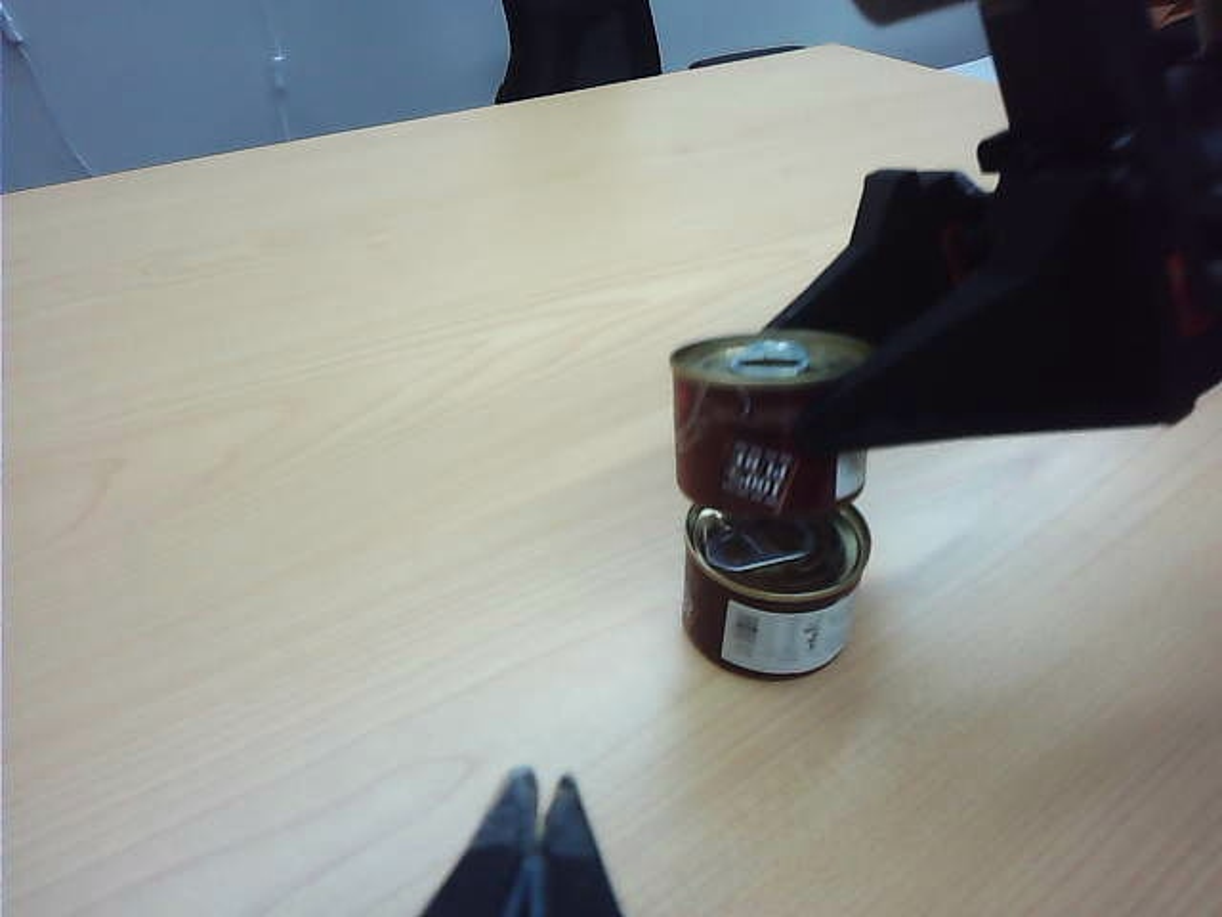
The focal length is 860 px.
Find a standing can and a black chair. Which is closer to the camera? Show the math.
Standing can: at (776, 595), depth: about 24.0 cm
Black chair: at (579, 37), depth: about 160.6 cm
Compare the depths: 24.0 < 160.6
Answer: standing can
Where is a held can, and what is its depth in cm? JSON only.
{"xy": [758, 430], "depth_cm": 21.9}
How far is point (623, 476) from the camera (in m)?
0.344
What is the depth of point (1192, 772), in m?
0.237
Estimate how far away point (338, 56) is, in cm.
179.8
